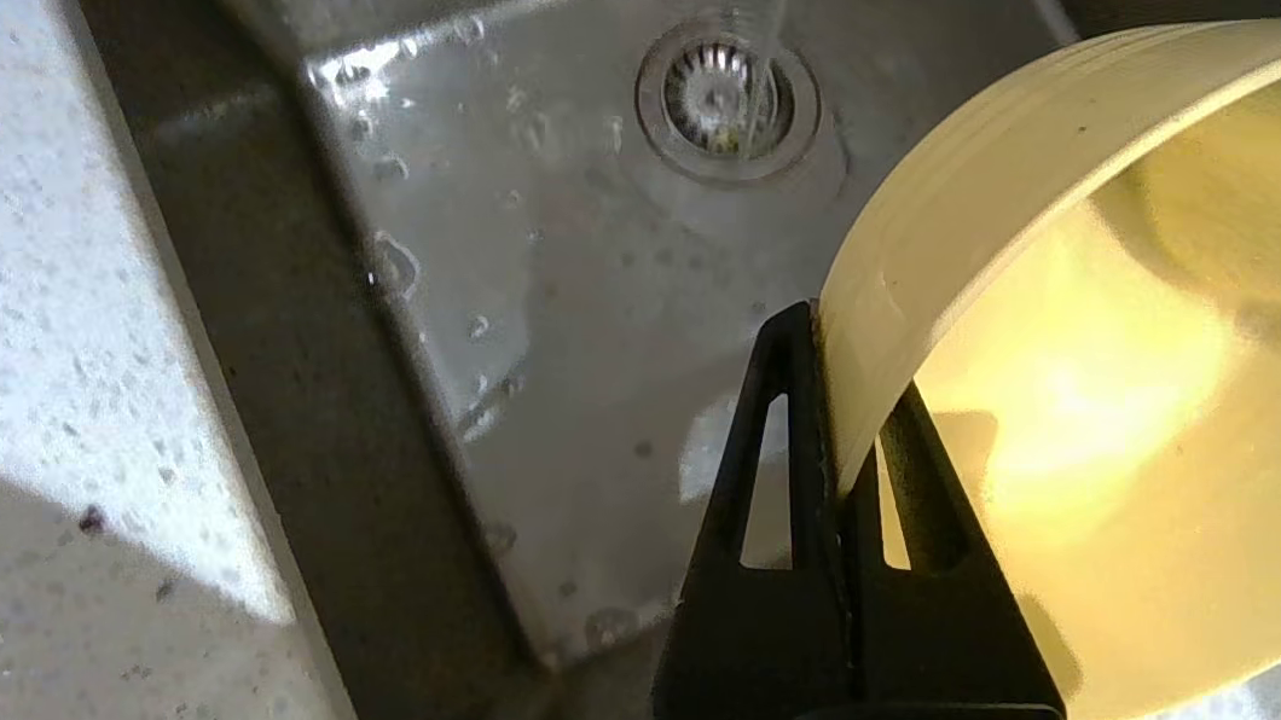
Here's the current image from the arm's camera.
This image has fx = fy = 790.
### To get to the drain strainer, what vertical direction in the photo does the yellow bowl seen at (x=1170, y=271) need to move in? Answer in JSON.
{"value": "up"}

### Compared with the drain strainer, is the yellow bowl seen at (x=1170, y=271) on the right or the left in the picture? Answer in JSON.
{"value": "right"}

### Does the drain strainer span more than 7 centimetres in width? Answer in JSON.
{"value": true}

